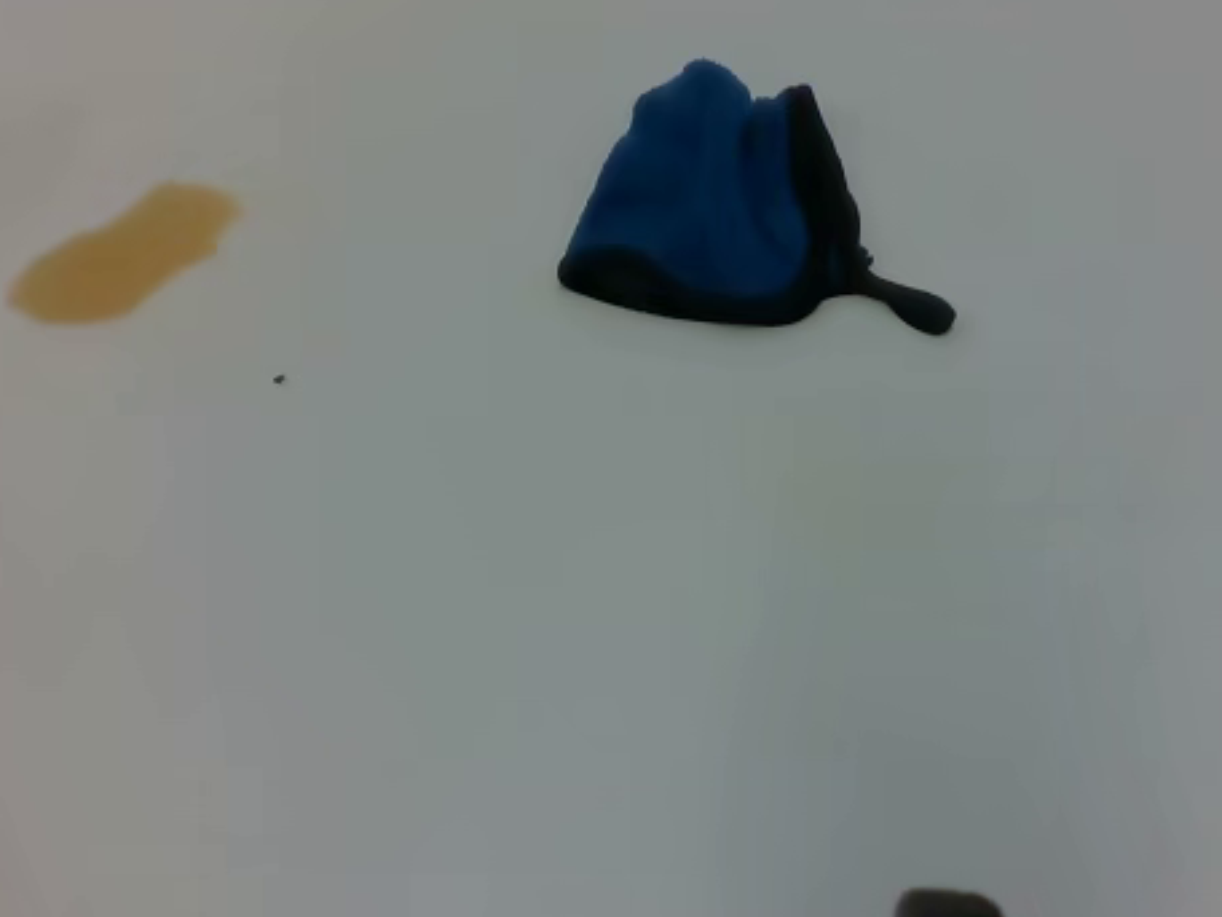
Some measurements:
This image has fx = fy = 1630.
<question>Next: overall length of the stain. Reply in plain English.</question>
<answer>The maximum extent of the stain is roughly 9.0 centimeters.</answer>
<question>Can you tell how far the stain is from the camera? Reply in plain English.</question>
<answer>The camera depth at the stain is 63.3 centimeters.</answer>
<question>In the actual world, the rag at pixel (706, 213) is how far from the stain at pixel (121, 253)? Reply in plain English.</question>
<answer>distance from the rag to the stain is roughly 22.6 centimeters</answer>
